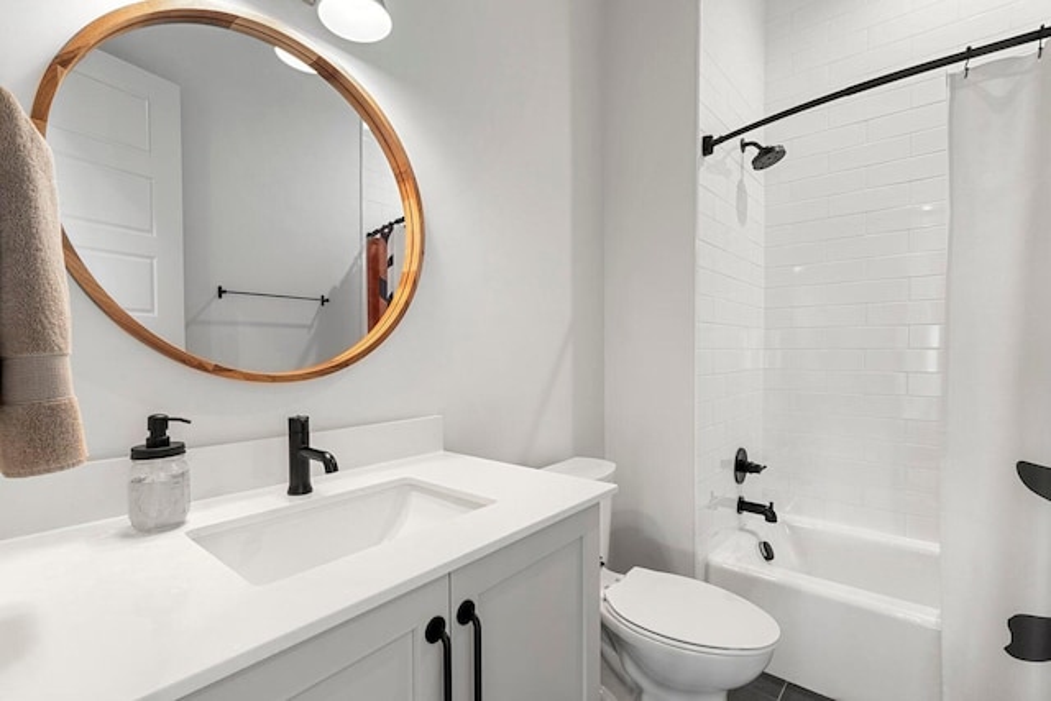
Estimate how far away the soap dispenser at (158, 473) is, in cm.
79.0
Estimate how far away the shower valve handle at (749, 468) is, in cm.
215.6
